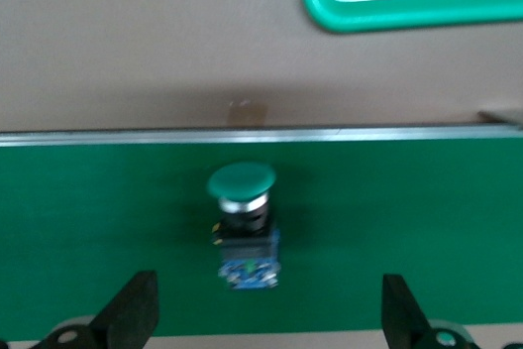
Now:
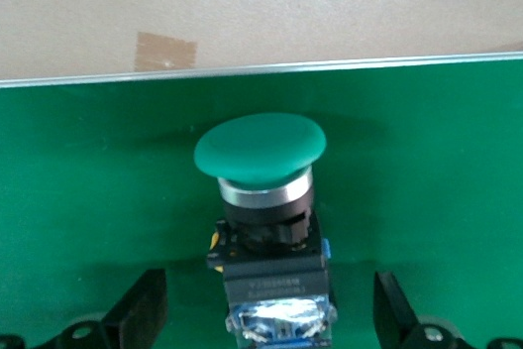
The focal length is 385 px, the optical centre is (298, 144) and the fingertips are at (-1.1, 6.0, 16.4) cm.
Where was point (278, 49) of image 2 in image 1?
[318, 113]
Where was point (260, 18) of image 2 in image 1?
[307, 95]
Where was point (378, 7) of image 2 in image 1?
[381, 89]
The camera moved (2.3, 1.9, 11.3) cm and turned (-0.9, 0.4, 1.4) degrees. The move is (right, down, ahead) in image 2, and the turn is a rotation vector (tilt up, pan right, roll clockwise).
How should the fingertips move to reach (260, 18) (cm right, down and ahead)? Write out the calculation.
Same point in image 1: (307, 95)
Lens distortion: small
With the camera's turn undone = (307, 95) rotated by (0.9, -0.4, -1.4) degrees = (303, 89)
Disparity in y = 89 - 18 = 71 px
Pixels from centre = 89 - 144 = -55 px
Depth = (focal length × move down - pixels from centre × move ahead) / disparity = (385 × 1.9 - (-55) × 11.3) / 71 = (731.5 - (-621.5)) / 71 = 1353 / 71 = 19.1 cm
Right of the camera = (x - centre x) × depth / focal length = (260 - 298) × 19.1 / 385 = -1.9 cm
Down from the camera = (y - centre y) × depth / focal length = (18 - 144) × 19.1 / 385 = -6.3 cm
Offset = (right, down, depth) - fingertips = (-1.9, -6.3, 19.1) - (-1.1, 6.0, 16.4) = (-0.8, -12.3, 2.7) cm
If I closed now, would that point be between the fingertips? no
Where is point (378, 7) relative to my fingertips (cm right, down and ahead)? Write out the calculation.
Same point in image 1: (381, 89)
Lens distortion: small
With the camera's turn undone = (381, 89) rotated by (0.9, -0.4, -1.4) degrees = (377, 81)
Disparity in y = 81 - 7 = 74 px
Pixels from centre = 81 - 144 = -63 px
Depth = (focal length × move down - pixels from centre × move ahead) / disparity = (385 × 1.9 - (-63) × 11.3) / 74 = (731.5 - (-711.9)) / 74 = 1443.4 / 74 = 19.5 cm
Right of the camera = (x - centre x) × depth / focal length = (378 - 298) × 19.5 / 385 = 4.1 cm
Down from the camera = (y - centre y) × depth / focal length = (7 - 144) × 19.5 / 385 = -6.9 cm
Offset = (right, down, depth) - fingertips = (4.1, -6.9, 19.5) - (-1.1, 6.0, 16.4) = (5.2, -12.9, 3.1) cm
If I closed now, would that point be between the fingertips? no
